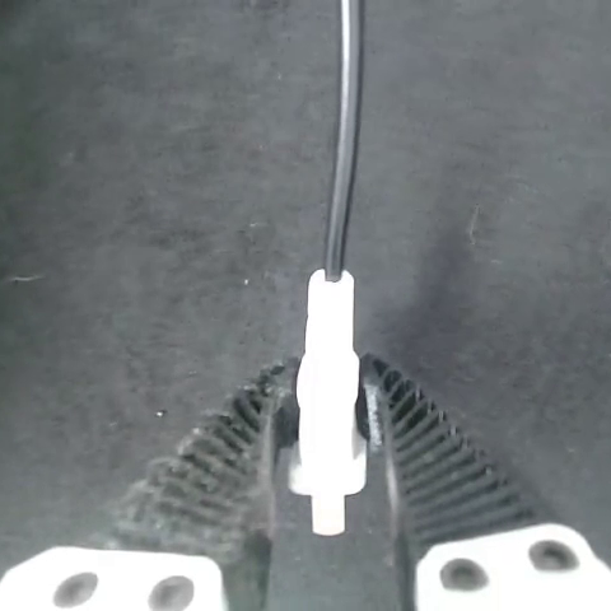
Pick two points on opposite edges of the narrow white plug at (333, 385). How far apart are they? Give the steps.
True span ~ 5.5 cm
Edge pixels: (323, 533), (341, 277)
Span in the image = sqrt((341 - 323)**2 + (533 - 277)**2) = 257 px
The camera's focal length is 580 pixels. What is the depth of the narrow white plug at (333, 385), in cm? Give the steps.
Depth = focal length * true span / span in the image = 580 * 5.5 / 257 = 12.4 cm
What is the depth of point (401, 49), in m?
0.139
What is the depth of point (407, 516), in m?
0.085
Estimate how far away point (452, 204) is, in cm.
14.4
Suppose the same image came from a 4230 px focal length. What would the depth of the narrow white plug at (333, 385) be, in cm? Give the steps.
Depth = focal length * true span / span in the image = 4230 * 5.5 / 257 = 90.5 cm
